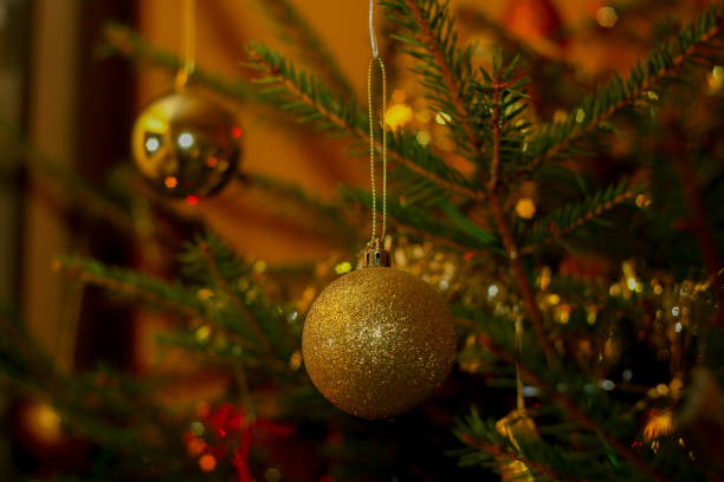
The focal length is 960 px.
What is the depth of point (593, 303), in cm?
45.0
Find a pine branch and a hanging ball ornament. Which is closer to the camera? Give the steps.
Pine branch: pixel (504, 225), depth ≈ 41.2 cm
Hanging ball ornament: pixel (379, 340), depth ≈ 36.7 cm
Compare the depths: 36.7 < 41.2
Closer to the camera: hanging ball ornament
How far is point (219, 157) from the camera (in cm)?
51.8
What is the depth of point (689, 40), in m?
0.380
